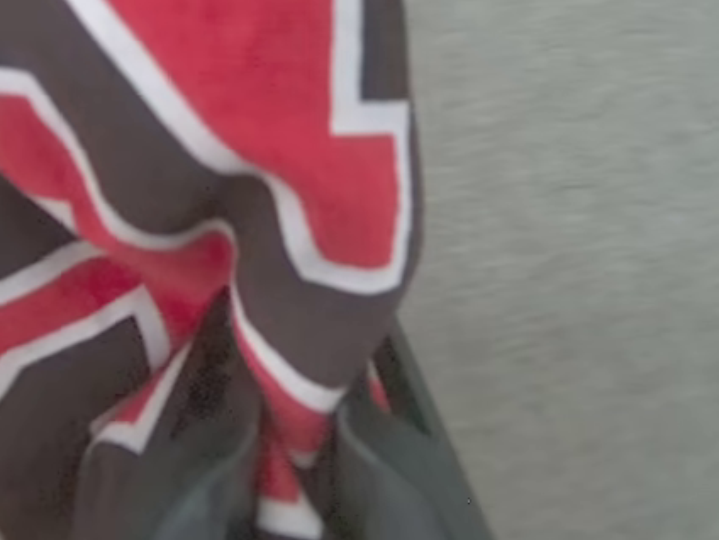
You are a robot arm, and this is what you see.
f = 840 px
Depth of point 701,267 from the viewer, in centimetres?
18.2 centimetres
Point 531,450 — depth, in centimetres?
16.9 centimetres
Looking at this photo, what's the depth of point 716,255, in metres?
0.183 metres
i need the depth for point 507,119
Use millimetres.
180 millimetres
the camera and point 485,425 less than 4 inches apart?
no
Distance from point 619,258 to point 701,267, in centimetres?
1.8 centimetres
